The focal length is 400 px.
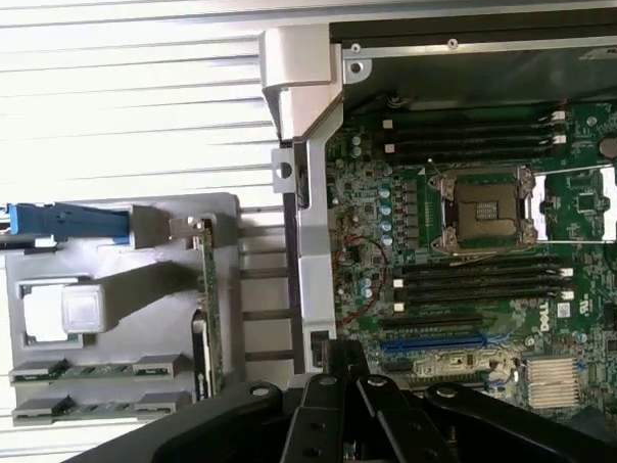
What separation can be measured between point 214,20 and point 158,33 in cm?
5.2

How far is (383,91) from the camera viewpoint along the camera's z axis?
0.305 meters

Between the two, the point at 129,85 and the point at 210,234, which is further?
the point at 129,85

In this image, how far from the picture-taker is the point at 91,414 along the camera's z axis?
35.6cm

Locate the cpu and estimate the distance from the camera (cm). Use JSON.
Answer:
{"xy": [45, 313], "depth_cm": 35.6}

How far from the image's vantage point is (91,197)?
14.84 inches

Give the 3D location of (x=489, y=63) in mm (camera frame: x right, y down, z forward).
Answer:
(112, -104, 248)

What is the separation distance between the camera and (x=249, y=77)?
37.2cm

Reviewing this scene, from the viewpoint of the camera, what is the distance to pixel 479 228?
0.355 metres

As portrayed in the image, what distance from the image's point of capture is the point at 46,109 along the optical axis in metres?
0.375

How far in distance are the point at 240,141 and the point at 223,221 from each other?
76mm

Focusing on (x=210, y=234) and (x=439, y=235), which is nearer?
(x=210, y=234)

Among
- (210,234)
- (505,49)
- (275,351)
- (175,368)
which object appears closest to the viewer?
(505,49)

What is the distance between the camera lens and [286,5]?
1.223 feet

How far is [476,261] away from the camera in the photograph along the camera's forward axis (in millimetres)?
357

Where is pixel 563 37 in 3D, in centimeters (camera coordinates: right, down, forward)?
(13.2, -10.0, 20.7)

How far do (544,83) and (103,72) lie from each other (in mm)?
378

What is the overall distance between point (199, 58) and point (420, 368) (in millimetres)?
348
